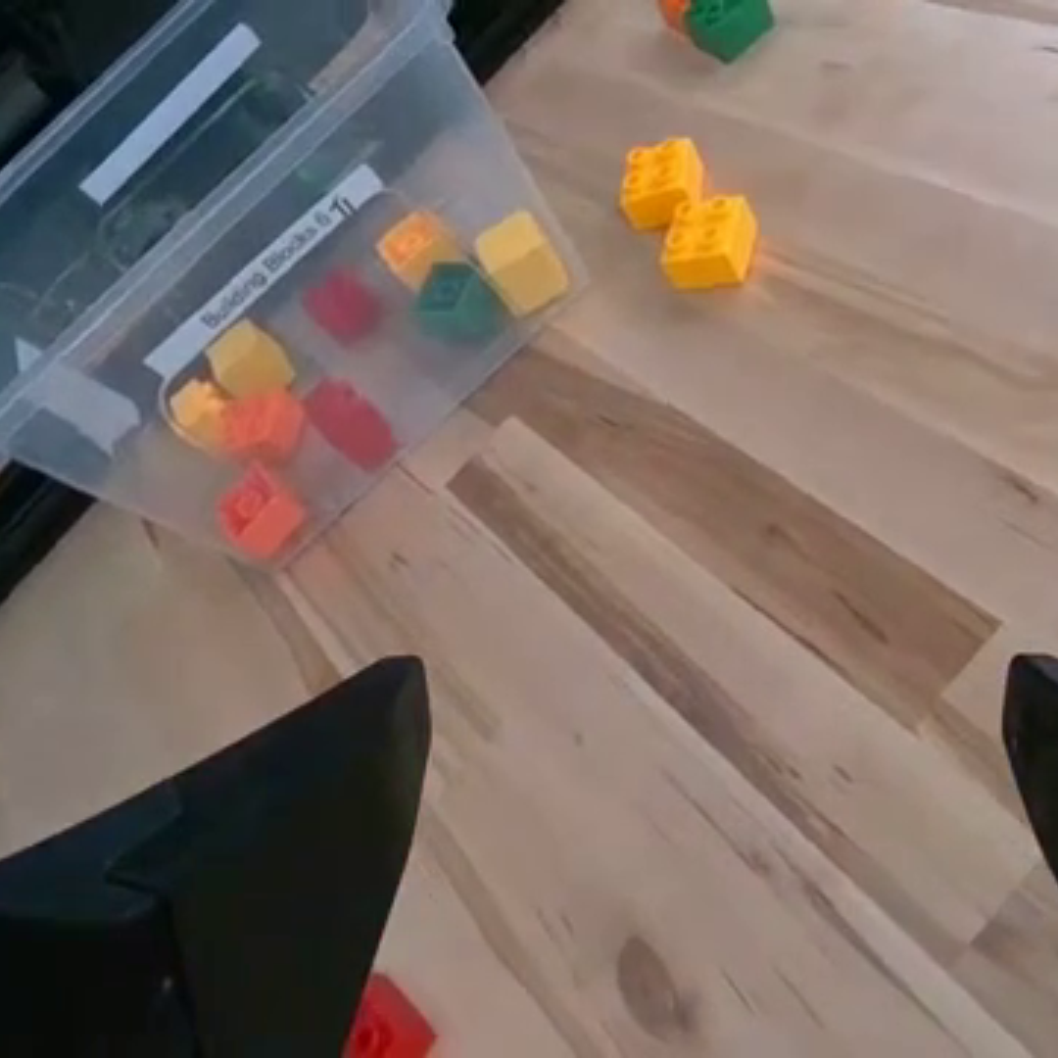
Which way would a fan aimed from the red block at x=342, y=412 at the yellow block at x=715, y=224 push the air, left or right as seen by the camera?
right
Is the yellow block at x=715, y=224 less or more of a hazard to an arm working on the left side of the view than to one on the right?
less
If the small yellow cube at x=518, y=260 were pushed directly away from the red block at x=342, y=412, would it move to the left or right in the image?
right
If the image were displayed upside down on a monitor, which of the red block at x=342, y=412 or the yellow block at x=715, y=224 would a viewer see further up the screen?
the red block
